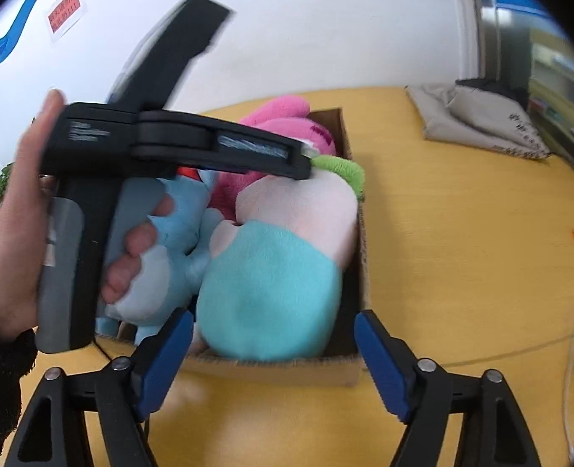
How long would a straight line from the spot at (216, 44) to the cardboard box at (339, 370) be, in millimetres? 905 mm
distance the spot at (154, 439) and the spot at (193, 199)
I need it in millimetres. 244 mm
What's nearer the camera in this picture, the spot at (193, 199) or the cardboard box at (339, 370)? the cardboard box at (339, 370)
